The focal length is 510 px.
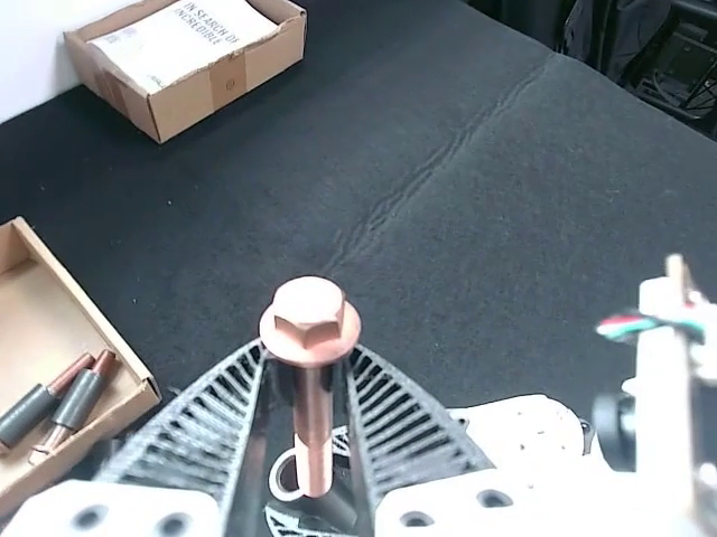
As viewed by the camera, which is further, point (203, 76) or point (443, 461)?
point (203, 76)

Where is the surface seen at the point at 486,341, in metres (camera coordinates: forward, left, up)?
(0.392, -0.107, -0.062)

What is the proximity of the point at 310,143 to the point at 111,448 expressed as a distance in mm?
307

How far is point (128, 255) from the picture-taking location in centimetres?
38.9

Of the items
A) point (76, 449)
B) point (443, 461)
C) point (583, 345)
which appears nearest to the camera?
point (443, 461)

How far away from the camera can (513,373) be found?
38.1 cm

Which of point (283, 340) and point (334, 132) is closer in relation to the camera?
point (283, 340)

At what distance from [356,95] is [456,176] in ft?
0.47

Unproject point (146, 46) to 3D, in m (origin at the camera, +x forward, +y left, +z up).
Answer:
(0.468, 0.185, 0.197)

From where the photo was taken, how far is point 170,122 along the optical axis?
459mm

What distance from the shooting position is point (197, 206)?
1.397ft

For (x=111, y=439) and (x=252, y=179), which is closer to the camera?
(x=111, y=439)

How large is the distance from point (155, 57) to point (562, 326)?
0.42 m

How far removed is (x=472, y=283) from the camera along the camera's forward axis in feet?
1.39

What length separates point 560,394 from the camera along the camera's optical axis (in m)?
0.38

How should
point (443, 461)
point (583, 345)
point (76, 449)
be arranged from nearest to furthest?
point (443, 461) → point (76, 449) → point (583, 345)

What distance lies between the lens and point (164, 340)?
35.5 centimetres

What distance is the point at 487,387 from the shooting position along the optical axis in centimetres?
37.2

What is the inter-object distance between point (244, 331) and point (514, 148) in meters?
0.34

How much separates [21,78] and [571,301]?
20.40 inches

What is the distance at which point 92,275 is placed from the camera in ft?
1.23

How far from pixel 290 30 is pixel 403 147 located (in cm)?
16.9

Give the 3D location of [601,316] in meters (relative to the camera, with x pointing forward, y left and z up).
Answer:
(0.419, -0.207, -0.045)
